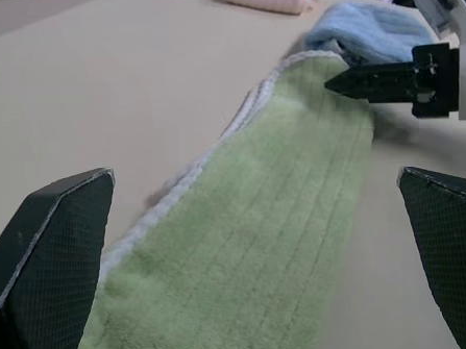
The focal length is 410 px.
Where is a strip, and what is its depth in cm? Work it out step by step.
Location: (250, 250)
Endpoints: (150, 209), (337, 264)
Span in pixels = √((337 - 150)² + (264 - 209)²) = 195 px
Actual span ≈ 11.0 cm
Distance from the camera = focal length · actual span / span in pixels = 410 · 11.0 / 195 = 23.1 cm
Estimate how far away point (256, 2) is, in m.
0.64
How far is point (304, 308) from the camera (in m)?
0.20
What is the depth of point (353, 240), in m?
0.25
